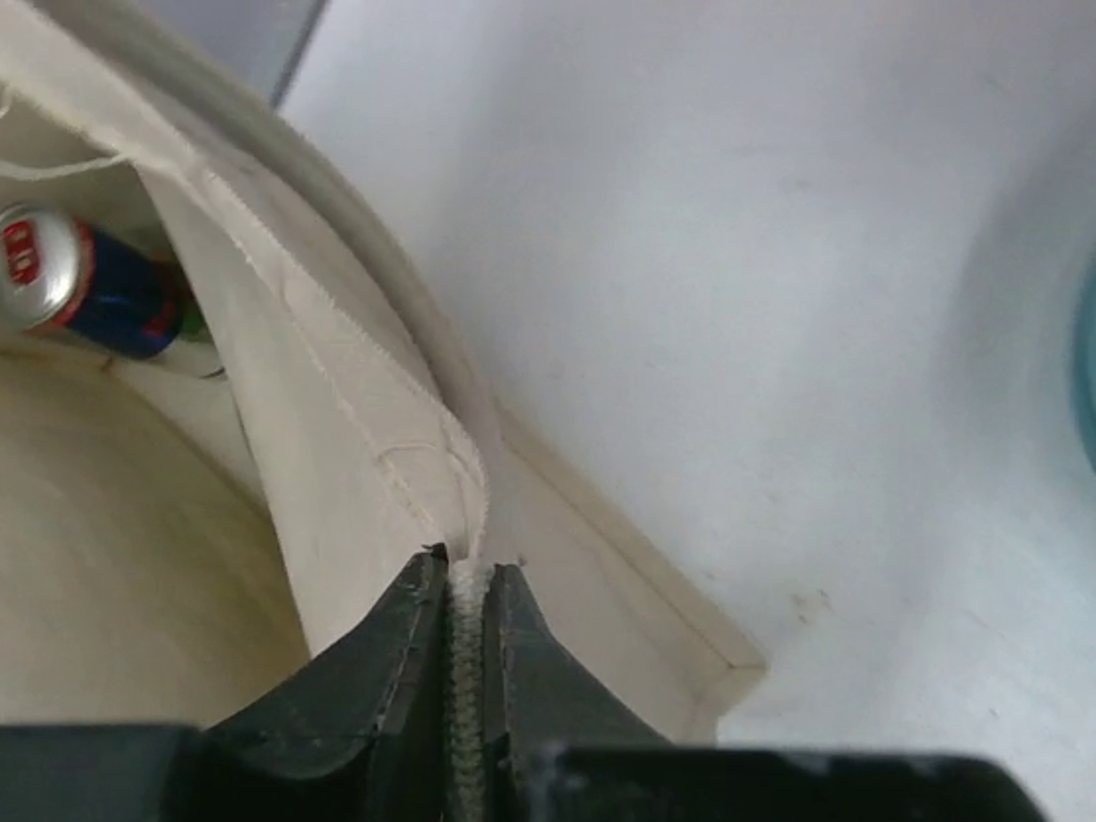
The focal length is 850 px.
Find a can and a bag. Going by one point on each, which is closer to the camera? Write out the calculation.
Can: pixel (61, 276), depth: about 31.7 cm
Bag: pixel (10, 529), depth: about 24.8 cm
Comparison: 24.8 < 31.7
Closer: bag
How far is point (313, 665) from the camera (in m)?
0.095
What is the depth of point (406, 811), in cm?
7.6
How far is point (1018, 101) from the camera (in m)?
0.356
